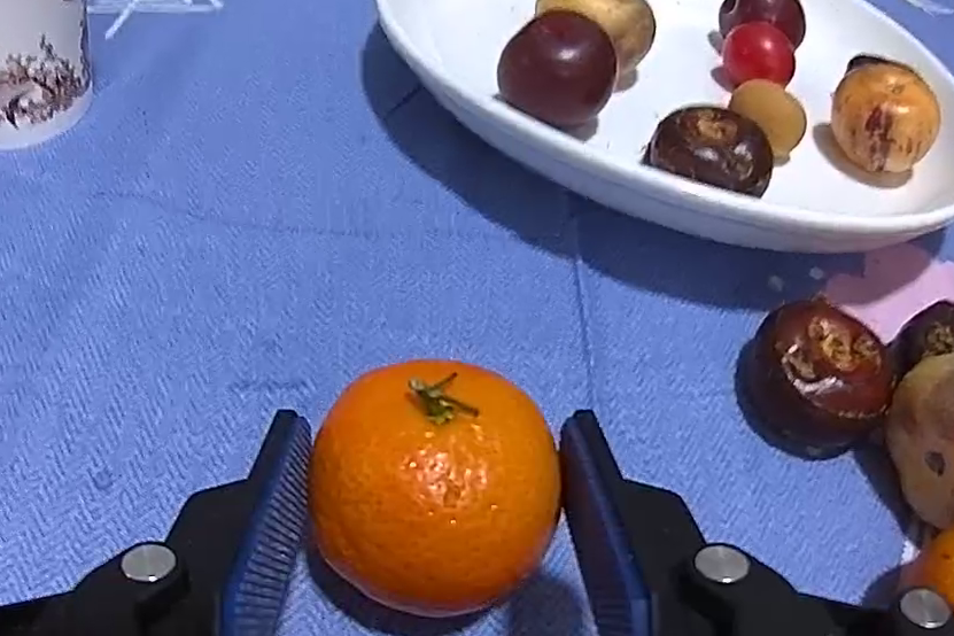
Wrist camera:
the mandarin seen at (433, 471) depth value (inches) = 4
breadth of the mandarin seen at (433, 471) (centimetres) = 4
